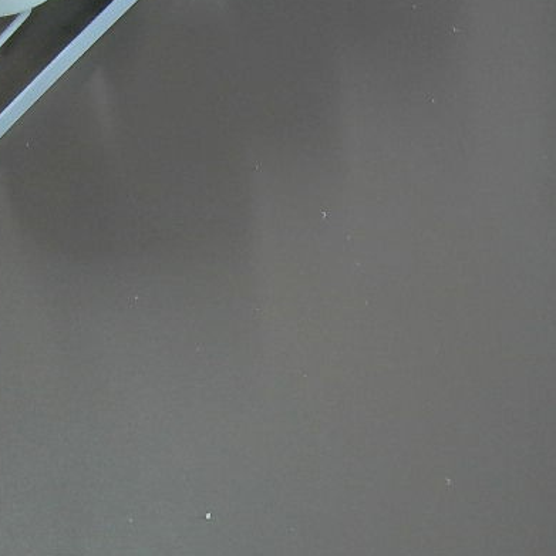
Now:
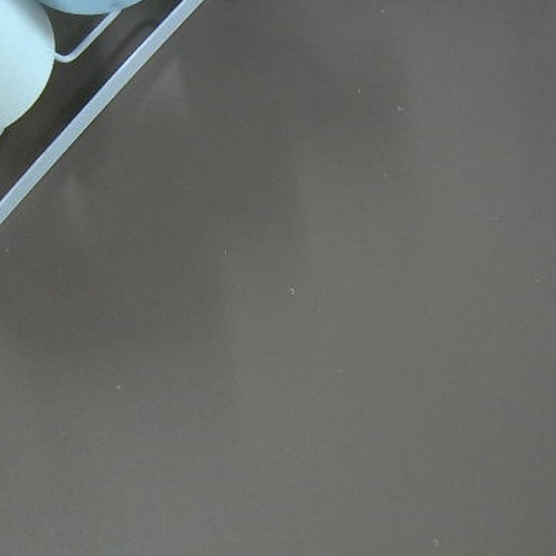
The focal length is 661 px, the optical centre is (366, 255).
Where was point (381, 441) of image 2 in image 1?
[403, 377]
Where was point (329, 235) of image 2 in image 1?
[368, 159]
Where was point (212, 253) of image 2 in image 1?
[243, 167]
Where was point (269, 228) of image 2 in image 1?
[305, 145]
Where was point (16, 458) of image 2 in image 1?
[27, 360]
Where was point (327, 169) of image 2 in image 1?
[373, 88]
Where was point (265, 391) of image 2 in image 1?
[287, 315]
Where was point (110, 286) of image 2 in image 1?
[134, 192]
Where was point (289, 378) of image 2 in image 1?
[313, 305]
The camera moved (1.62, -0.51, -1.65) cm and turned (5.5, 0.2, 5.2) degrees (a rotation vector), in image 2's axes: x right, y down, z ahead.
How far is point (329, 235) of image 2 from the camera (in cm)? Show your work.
Match in image 1: (368, 159)
Lens distortion: small
Without the rotation = (368, 159) rotated by (-5.5, -0.2, -5.2) degrees = (360, 223)
Parallax in x = 360 - 329 = 31 px
Pixels from centre = 360 - 366 = -6 px
Depth = (focal length * move right - pixels from centre * move ahead) / parallax = (661 * 1.62 - (-6) * (-1.65)) / 31 = (1070.82 - 9.9) / 31 = 1060.92 / 31 = 34.2 cm
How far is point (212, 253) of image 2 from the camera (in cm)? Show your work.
Match in image 1: (243, 167)
Lens distortion: small
Without the rotation = (243, 167) rotated by (-5.5, -0.2, -5.2) degrees = (237, 242)
Parallax in x = 237 - 212 = 25 px
Pixels from centre = 237 - 366 = -129 px
Depth = (focal length * move right - pixels from centre * move ahead) / parallax = (661 * 1.62 - (-129) * (-1.65)) / 25 = (1070.82 - 212.85) / 25 = 857.97 / 25 = 34.3 cm
